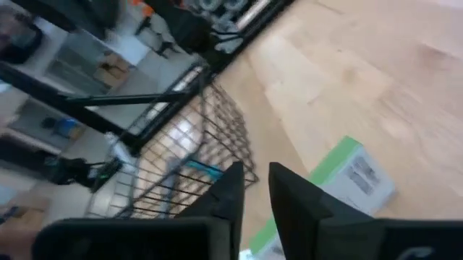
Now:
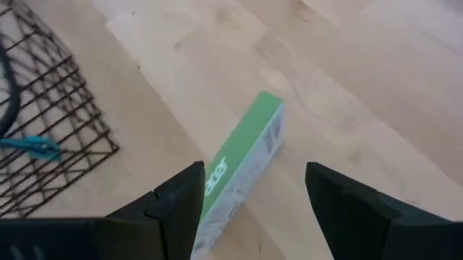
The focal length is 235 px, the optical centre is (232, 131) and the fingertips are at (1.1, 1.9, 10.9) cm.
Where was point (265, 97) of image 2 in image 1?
[347, 139]
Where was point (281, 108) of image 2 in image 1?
[362, 152]
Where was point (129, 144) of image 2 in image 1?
[265, 177]
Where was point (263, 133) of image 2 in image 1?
[344, 170]
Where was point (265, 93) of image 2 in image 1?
[347, 137]
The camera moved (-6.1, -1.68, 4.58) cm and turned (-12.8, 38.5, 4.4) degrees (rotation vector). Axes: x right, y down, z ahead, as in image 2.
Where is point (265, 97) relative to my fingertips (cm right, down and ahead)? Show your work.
Same point in image 1: (347, 139)
Lens distortion: small
Without the rotation = (347, 139) rotated by (12.8, -38.5, -4.4) degrees = (178, 83)
Parallax in x = 178 - 265 = -87 px
Pixels from centre = 178 - 232 = -54 px
Depth = (focal length · move right - pixels from centre · move ahead) / parallax = (235 · (-6.1) - (-54) · 4.58) / (-87) = (-1433.5 - (-247.32)) / (-87) = -1186.18 / (-87) = 13.6 cm
Right of the camera = (x - centre x) · depth / focal length = (265 - 232) · 13.6 / 235 = 1.9 cm
Down from the camera = (y - centre y) · depth / focal length = (97 - 131) · 13.6 / 235 = -2.0 cm
From the fingertips = (right, down, depth) - fingertips = (1.9, -2.0, 13.6) - (1.1, 1.9, 10.9) = (0.8, -3.9, 2.7) cm
Between the fingers? no
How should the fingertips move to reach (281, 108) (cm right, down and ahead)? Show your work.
Same point in image 1: (362, 152)
Lens distortion: small
Without the rotation = (362, 152) rotated by (12.8, -38.5, -4.4) degrees = (191, 95)
Parallax in x = 191 - 281 = -90 px
Pixels from centre = 191 - 232 = -41 px
Depth = (focal length · move right - pixels from centre · move ahead) / parallax = (235 · (-6.1) - (-41) · 4.58) / (-90) = (-1433.5 - (-187.78)) / (-90) = -1245.72 / (-90) = 13.8 cm
Right of the camera = (x - centre x) · depth / focal length = (281 - 232) · 13.8 / 235 = 2.9 cm
Down from the camera = (y - centre y) · depth / focal length = (108 - 131) · 13.8 / 235 = -1.4 cm
From the fingertips = (right, down, depth) - fingertips = (2.9, -1.4, 13.8) - (1.1, 1.9, 10.9) = (1.8, -3.3, 2.9) cm
Between the fingers? no
